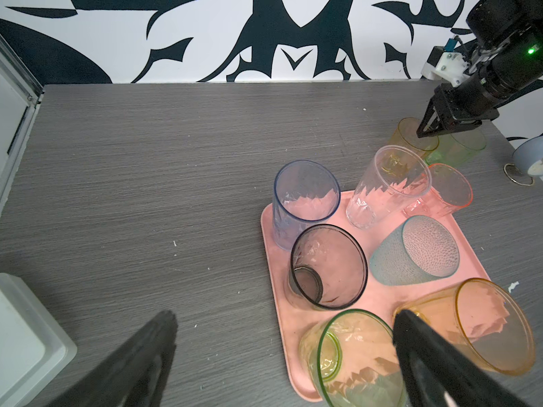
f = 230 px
When the spot at (525, 209) and the spot at (178, 285) are compared by distance to the camera, the closer is the spot at (178, 285).
In this image, the depth of the spot at (378, 131) is roughly 54.4 cm.
The depth of the spot at (104, 192) is 40.1 cm.
The range from the camera to the spot at (25, 317) is 27.3 cm.
